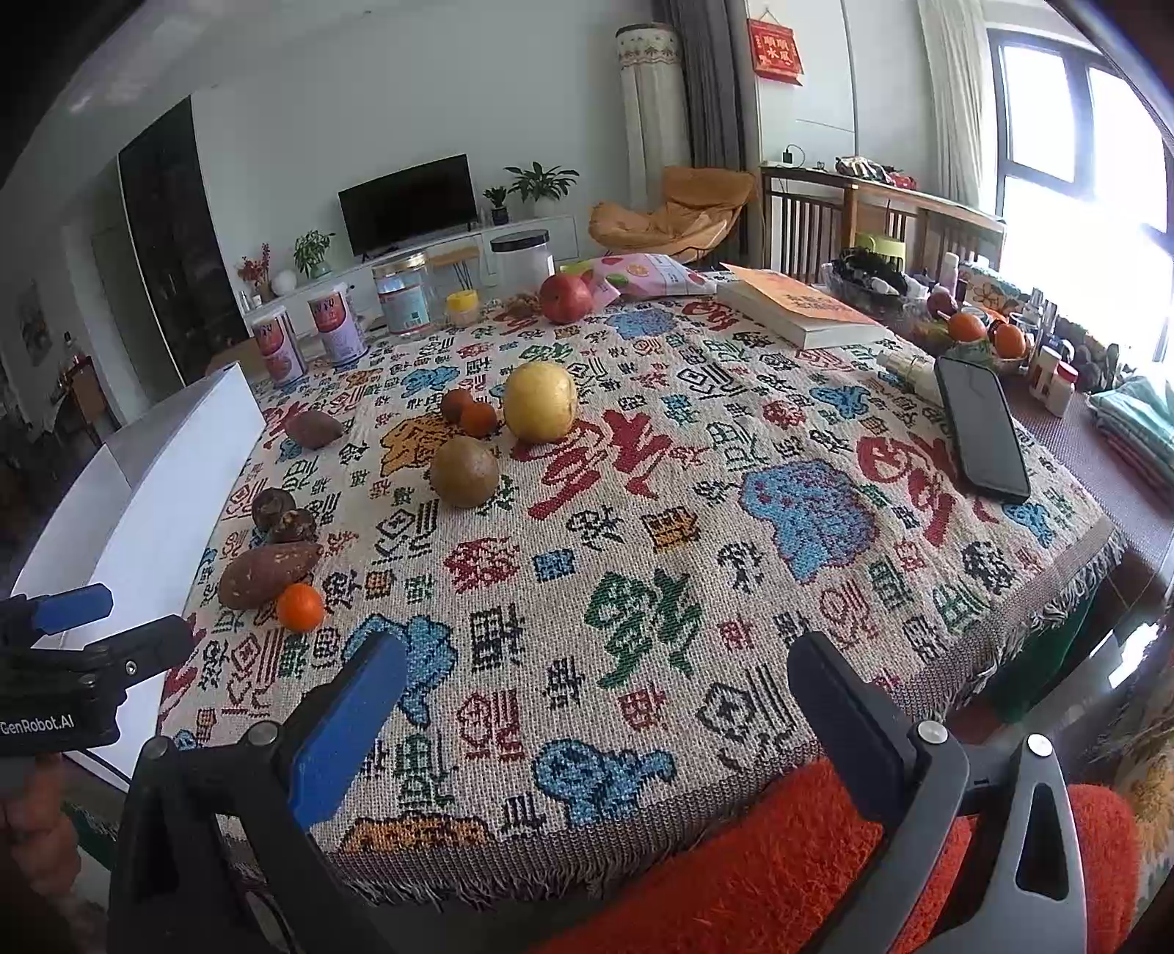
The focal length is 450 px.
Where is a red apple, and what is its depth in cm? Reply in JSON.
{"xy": [564, 296], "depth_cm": 52.0}
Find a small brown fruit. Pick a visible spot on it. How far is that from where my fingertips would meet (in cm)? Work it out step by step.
Where the fingertips would meet: at (596, 629), depth: about 12.9 cm
Small brown fruit: at (462, 475), depth: about 28.7 cm
Ahead = object depth - fingertip depth = 28.7 - 12.9 = 15.8 cm
Right of the fingertips: about -8.7 cm
Down from the fingertips: about -5.6 cm
Total distance = sqrt(ahead^2 + right^2 + down^2) = sqrt(15.8^2 + (-8.7)^2 + (-5.6)^2) = 18.9 cm
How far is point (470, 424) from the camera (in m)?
0.37
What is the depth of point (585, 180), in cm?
238.9
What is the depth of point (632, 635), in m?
0.22
